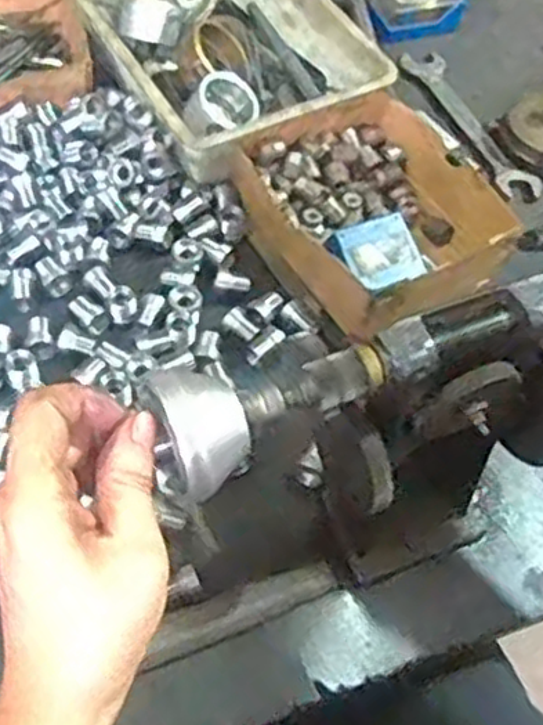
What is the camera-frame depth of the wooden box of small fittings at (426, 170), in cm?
59.8
